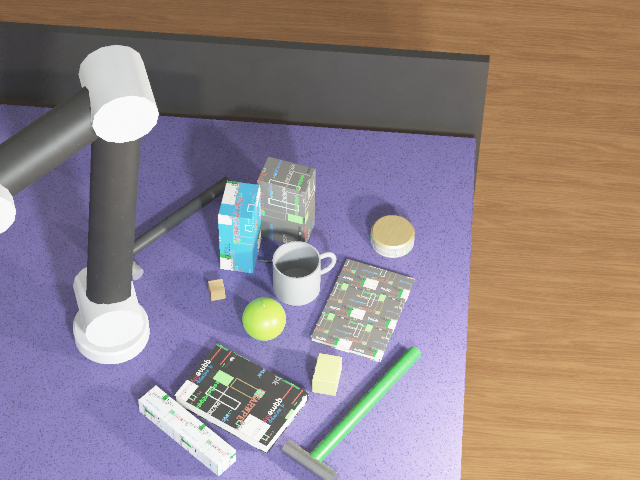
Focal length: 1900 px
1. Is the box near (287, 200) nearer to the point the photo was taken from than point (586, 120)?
yep
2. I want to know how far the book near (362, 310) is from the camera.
That's 357 cm.
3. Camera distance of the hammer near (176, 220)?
About 369 cm from the camera.
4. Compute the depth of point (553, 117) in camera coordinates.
I'd say 480 cm.
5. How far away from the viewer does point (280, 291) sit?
358 cm, roughly.
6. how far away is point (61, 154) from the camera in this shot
I'd estimate 303 cm.
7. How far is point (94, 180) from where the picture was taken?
317 cm from the camera.
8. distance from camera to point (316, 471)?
Its depth is about 334 cm.
